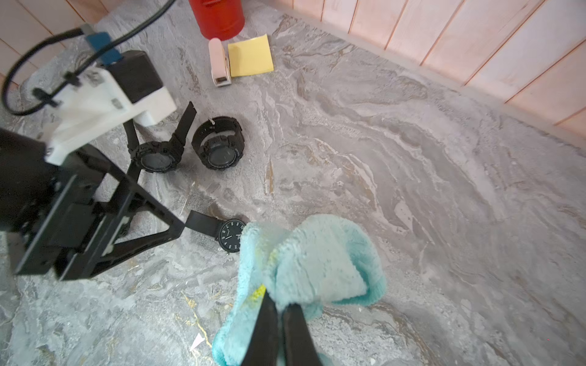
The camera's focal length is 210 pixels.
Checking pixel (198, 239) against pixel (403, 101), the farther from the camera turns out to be pixel (403, 101).
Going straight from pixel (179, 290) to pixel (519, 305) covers 397 millimetres.
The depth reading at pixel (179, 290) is 258 millimetres.
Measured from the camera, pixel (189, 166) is 316 millimetres away.
